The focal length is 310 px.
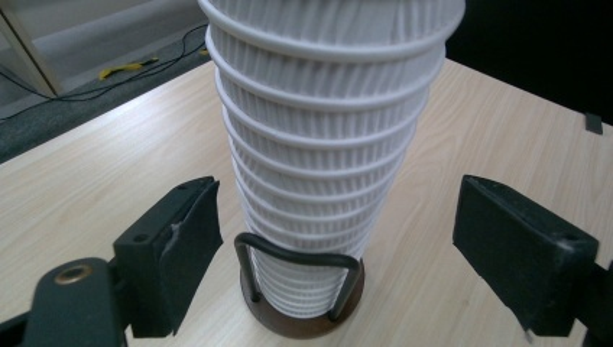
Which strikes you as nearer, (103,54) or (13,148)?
(13,148)

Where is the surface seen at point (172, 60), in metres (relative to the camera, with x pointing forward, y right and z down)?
(1.617, -0.695, -0.589)

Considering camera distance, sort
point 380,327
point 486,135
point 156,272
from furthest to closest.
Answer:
point 486,135 > point 380,327 > point 156,272

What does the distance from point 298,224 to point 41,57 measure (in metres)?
1.607

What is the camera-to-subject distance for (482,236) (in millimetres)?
73

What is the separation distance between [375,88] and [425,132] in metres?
0.361

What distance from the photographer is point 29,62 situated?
1.222 meters

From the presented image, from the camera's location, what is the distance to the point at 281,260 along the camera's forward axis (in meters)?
0.170

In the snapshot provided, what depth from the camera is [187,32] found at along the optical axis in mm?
1821

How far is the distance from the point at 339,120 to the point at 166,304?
6.5 centimetres

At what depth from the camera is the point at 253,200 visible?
143 millimetres

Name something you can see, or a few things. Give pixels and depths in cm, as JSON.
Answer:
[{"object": "light wood desk", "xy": [87, 188], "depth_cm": 32.0}, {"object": "round brown holder", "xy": [304, 318], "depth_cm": 24.8}]

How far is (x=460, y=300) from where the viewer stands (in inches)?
10.95

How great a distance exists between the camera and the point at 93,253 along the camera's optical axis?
27.8cm

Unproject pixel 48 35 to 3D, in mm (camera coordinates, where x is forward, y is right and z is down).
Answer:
(1308, -1085, -581)

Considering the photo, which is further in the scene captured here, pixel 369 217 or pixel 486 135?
pixel 486 135

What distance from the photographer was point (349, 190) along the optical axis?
0.398 feet

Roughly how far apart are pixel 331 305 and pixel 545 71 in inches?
23.65
